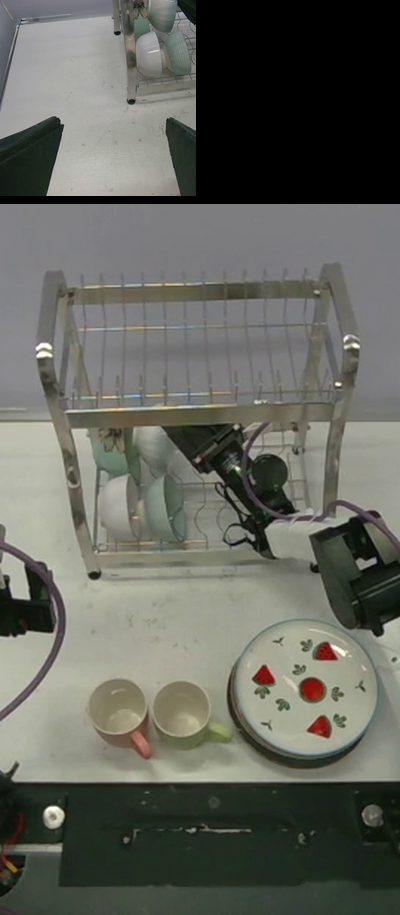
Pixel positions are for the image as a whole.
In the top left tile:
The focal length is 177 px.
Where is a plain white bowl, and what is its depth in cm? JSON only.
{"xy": [149, 54], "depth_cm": 38.8}
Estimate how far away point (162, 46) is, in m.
0.434
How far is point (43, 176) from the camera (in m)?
0.114
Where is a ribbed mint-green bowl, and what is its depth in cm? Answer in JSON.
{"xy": [177, 46], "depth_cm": 39.2}
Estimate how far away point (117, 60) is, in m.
0.541
